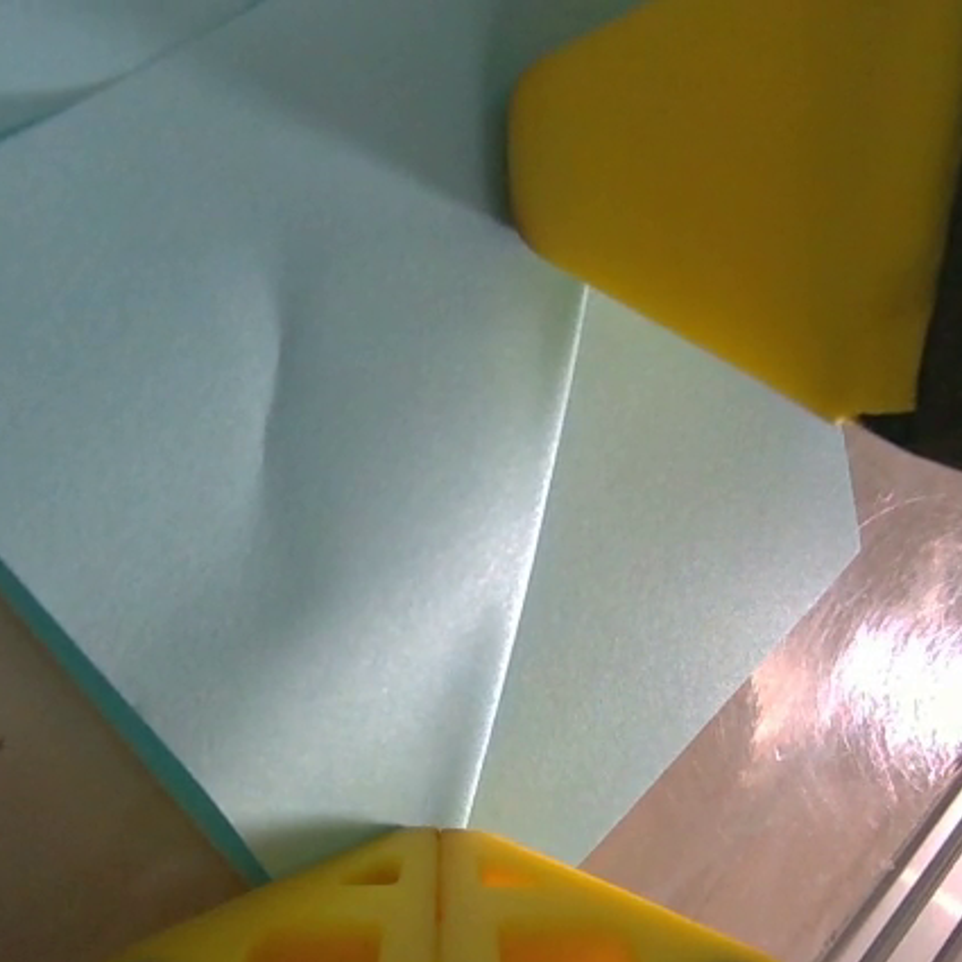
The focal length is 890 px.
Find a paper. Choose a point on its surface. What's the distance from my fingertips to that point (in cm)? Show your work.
Where the fingertips would meet: pixel (438, 875), depth ≈ 9.4 cm
Paper: pixel (216, 351), depth ≈ 7.1 cm
Ahead = object depth − fingertip depth = 7.1 − 9.4 = -2.3 cm
Right of the fingertips ≈ -1.8 cm
Down from the fingertips ≈ -5.0 cm
Straight-line distance = √(ahead² + right² + down²) = √((-2.3)² + (-1.8)² + (-5.0)²) = 5.8 cm
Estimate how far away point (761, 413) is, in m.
0.115
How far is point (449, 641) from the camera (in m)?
0.090
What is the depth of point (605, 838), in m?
0.114
